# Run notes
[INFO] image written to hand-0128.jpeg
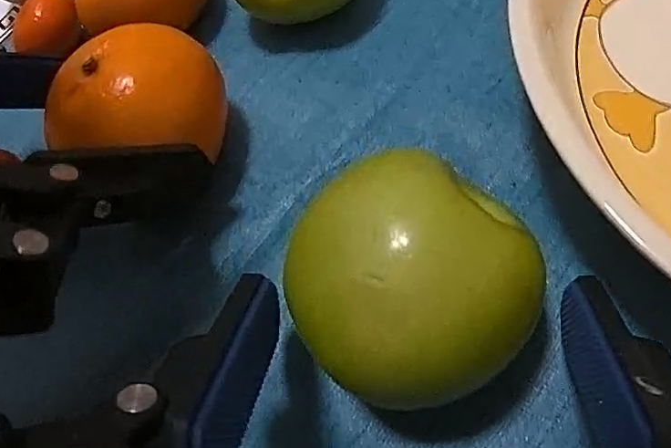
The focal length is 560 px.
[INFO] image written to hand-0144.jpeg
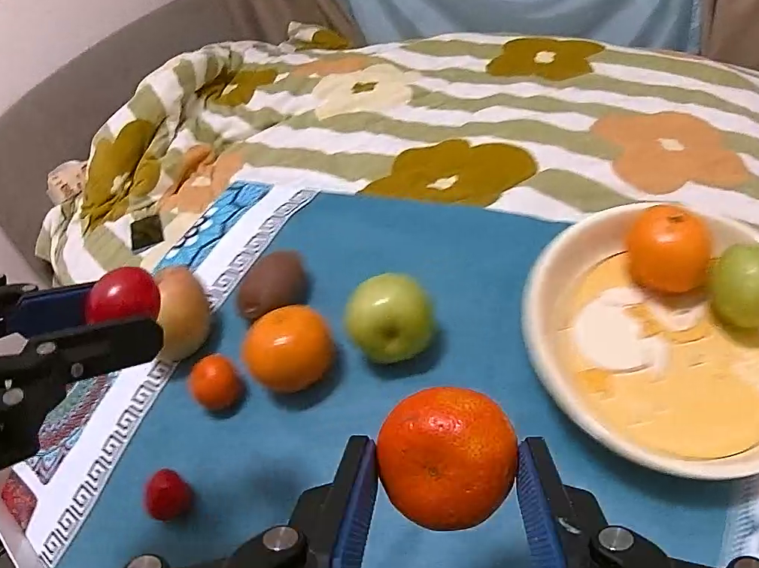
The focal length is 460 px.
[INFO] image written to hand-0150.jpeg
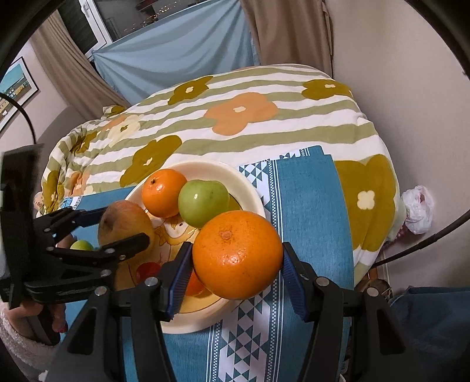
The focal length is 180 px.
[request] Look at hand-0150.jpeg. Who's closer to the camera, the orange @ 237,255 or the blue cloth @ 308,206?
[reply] The orange
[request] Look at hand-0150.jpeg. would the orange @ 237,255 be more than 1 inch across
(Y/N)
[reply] Y
